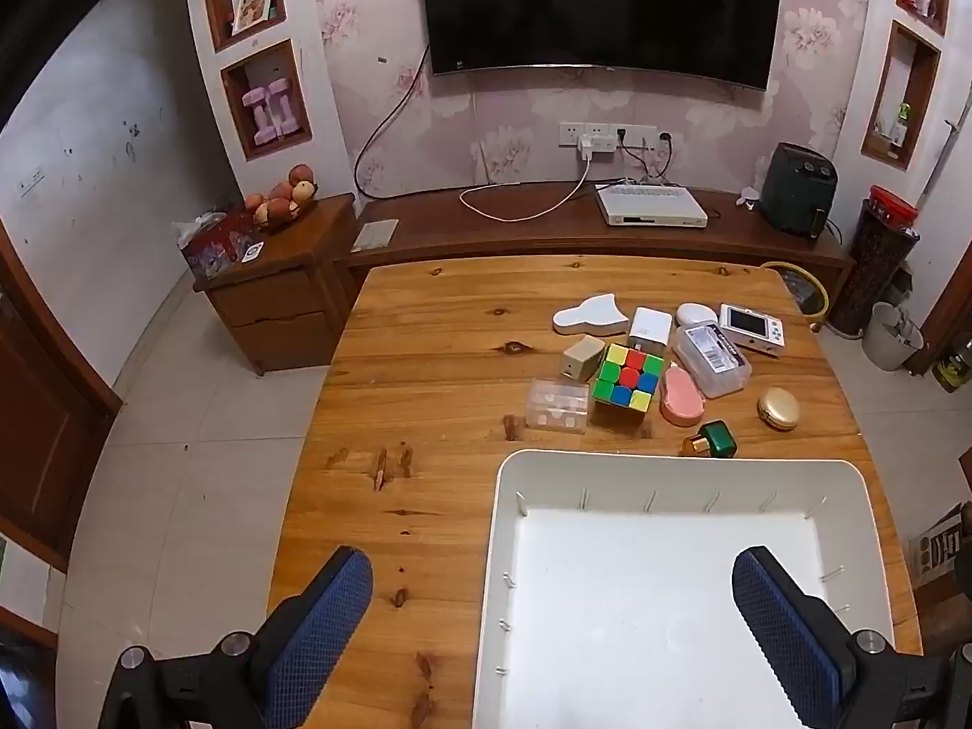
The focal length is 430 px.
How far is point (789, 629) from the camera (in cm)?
7.6
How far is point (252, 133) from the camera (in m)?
0.933
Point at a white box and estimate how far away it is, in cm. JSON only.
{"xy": [626, 656], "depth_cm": 30.4}
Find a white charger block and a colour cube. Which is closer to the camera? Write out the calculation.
White charger block: at (650, 329), depth ≈ 47.1 cm
Colour cube: at (626, 380), depth ≈ 38.9 cm
Compare the depths: 38.9 < 47.1
Closer to the camera: colour cube
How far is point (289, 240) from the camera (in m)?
1.007
